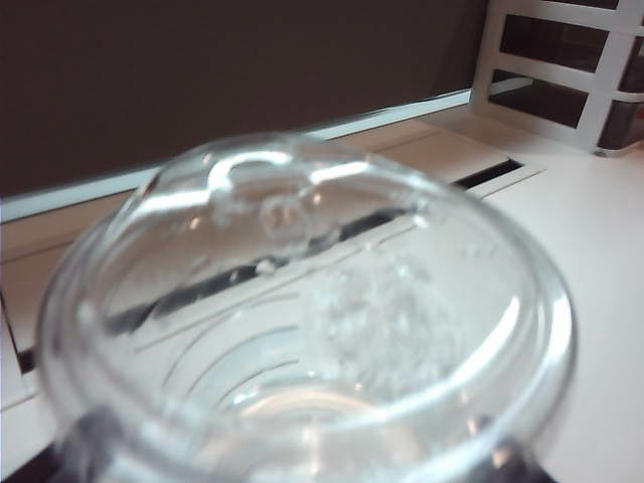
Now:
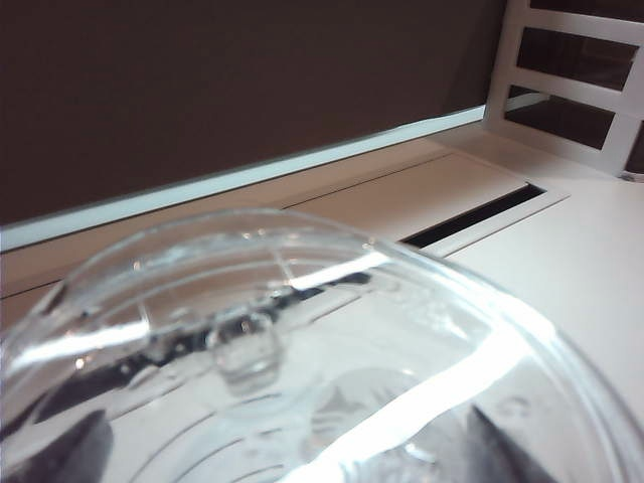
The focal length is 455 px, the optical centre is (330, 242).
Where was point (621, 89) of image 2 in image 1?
[594, 71]
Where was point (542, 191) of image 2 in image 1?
[521, 165]
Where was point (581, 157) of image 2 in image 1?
[558, 136]
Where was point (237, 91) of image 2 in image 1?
[243, 70]
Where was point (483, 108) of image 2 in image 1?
[469, 92]
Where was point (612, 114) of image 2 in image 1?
[586, 94]
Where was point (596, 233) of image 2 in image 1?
[568, 200]
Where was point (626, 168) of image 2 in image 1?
[599, 145]
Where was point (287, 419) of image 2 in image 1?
[295, 344]
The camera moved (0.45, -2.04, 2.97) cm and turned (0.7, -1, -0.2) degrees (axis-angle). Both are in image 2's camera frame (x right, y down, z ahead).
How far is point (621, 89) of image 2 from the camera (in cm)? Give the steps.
In image 1: (594, 71)
Lens distortion: small
With the camera's turn undone = (594, 71) rotated by (-0.7, 1, 0.2) degrees = (604, 77)
Shift in x = 604 - 621 = -17 px
Pixels from centre = 604 - 330 = 274 px
Depth = (focal length · move right - pixels from centre · move ahead) / shift = (455 · 0.45 - 274 · 2.97) / (-17) = (204.75 - 813.78) / (-17) = -609.03 / (-17) = 35.8 cm
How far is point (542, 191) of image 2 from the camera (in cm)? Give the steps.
In image 1: (521, 165)
Lens distortion: small
With the camera's turn undone = (521, 165) rotated by (-0.7, 1, 0.2) degrees = (530, 171)
Shift in y = 171 - 191 = -20 px
Pixels from centre = 171 - 242 = -71 px
Depth = (focal length · move down - pixels from centre · move ahead) / shift = (455 · (-2.04) - (-71) · 2.97) / (-20) = (-928.2 - (-210.87)) / (-20) = -717.33 / (-20) = 35.9 cm
